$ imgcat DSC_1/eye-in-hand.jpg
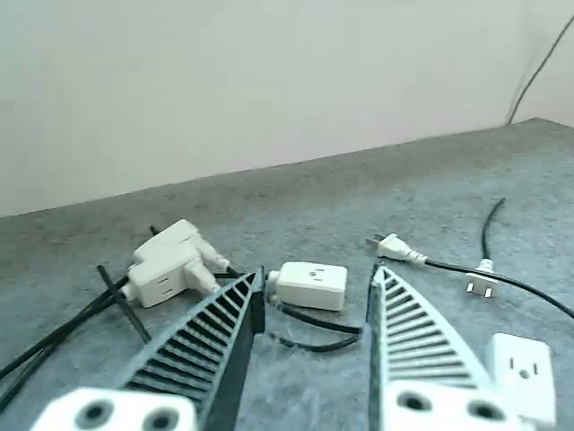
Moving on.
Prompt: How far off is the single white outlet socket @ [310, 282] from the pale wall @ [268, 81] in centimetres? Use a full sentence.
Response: The segment joining the pale wall @ [268, 81] and the single white outlet socket @ [310, 282] has a length of 29.2 centimetres.

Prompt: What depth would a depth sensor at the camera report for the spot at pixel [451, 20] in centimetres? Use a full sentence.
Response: The z-distance from the camera to the spot at pixel [451, 20] is 54.3 centimetres.

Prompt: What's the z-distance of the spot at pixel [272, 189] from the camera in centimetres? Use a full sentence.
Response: Seen from the camera, the spot at pixel [272, 189] lies at a depth of 47.6 centimetres.

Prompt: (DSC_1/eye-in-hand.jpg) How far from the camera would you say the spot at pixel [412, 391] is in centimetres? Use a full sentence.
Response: The distance between the lens and the spot at pixel [412, 391] is 7.6 centimetres.

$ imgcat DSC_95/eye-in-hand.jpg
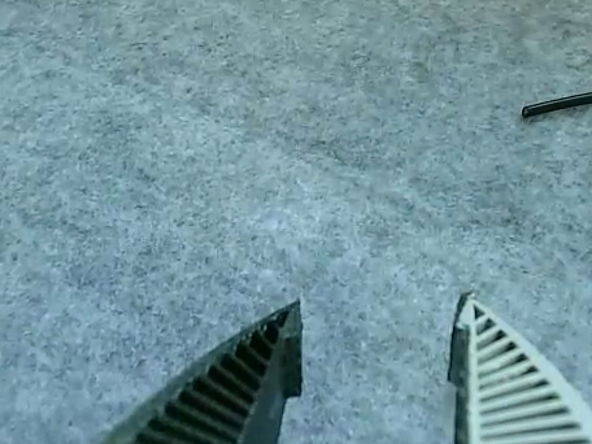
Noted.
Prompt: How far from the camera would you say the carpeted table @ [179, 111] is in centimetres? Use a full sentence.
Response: The z-distance from the camera to the carpeted table @ [179, 111] is 23.0 centimetres.

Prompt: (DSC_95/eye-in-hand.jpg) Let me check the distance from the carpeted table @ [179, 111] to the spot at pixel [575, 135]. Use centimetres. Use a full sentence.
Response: Measured in 3D, the distance from the carpeted table @ [179, 111] to the spot at pixel [575, 135] is 14.9 centimetres.

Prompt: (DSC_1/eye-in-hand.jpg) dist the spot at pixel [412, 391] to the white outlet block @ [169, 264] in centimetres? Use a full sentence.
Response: Measured point to point, the spot at pixel [412, 391] and the white outlet block @ [169, 264] are 25.6 centimetres apart.

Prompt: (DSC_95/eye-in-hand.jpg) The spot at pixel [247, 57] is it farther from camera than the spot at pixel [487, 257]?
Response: yep

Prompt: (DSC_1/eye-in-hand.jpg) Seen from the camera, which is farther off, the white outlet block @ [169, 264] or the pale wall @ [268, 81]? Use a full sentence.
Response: When the white outlet block @ [169, 264] and the pale wall @ [268, 81] are compared by camera distance, the farther is the pale wall.

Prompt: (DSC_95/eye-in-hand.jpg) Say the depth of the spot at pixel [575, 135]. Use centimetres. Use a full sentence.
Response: The distance from the camera to the spot at pixel [575, 135] is 21.0 centimetres.

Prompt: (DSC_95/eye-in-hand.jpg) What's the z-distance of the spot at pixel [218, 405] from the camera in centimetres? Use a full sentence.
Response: Relative to the camera, the spot at pixel [218, 405] sits at a depth of 10.0 centimetres.

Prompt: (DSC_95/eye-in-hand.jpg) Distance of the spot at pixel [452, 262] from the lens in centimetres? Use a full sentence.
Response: The camera sees the spot at pixel [452, 262] at a depth of 18.8 centimetres.

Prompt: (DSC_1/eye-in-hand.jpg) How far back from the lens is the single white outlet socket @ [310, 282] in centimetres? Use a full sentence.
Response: The single white outlet socket @ [310, 282] is at a depth of 29.1 centimetres.

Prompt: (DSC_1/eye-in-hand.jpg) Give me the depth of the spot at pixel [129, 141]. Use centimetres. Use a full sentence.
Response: The image puts the spot at pixel [129, 141] at a depth of 45.2 centimetres.

